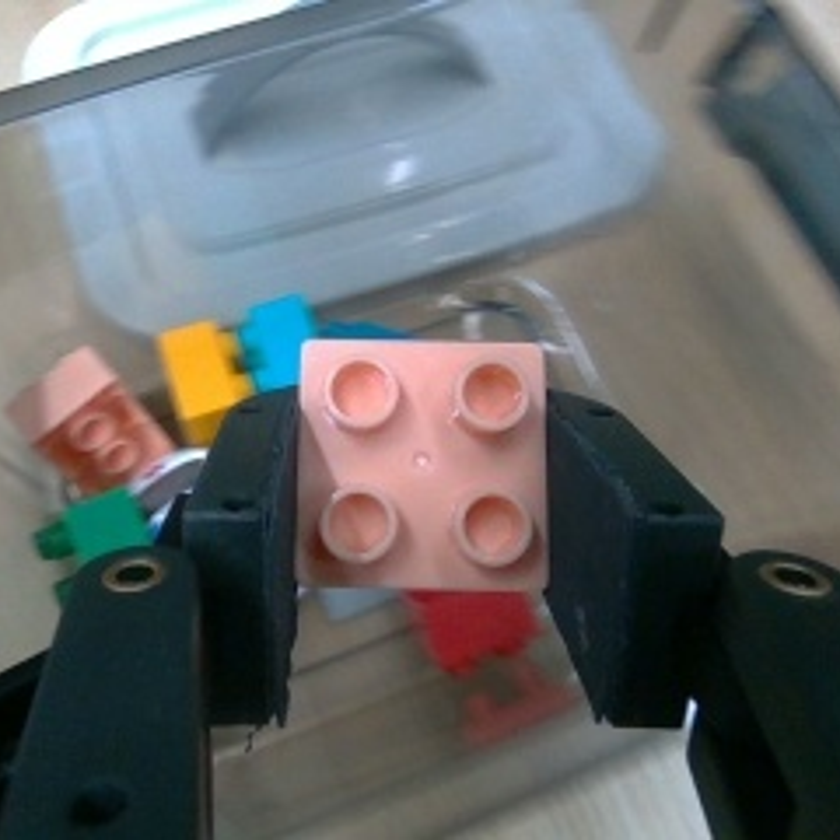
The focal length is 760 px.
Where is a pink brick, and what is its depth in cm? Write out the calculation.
Position in the image: (421, 509)
Endpoints: (421, 344), (421, 586)
Apparent size = 586 - 344 = 242 px
Actual size ~ 3.4 cm
Distance from the camera = focal length * actual size / apparent size = 760 * 3.4 / 242 = 10.7 cm
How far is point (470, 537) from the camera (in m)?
0.105
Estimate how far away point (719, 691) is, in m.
0.069
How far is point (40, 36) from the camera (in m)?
0.325
